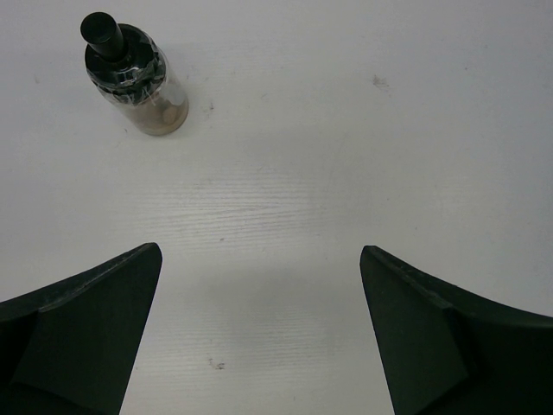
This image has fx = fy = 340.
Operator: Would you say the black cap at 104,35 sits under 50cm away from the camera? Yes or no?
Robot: Yes
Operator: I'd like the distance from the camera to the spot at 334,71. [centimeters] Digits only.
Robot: 38.2
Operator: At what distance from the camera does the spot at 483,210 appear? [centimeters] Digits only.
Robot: 37.5
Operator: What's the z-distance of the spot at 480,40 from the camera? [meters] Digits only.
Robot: 0.395
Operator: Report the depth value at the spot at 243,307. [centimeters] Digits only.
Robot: 35.1
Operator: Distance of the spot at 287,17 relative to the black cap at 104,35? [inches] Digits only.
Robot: 9.1
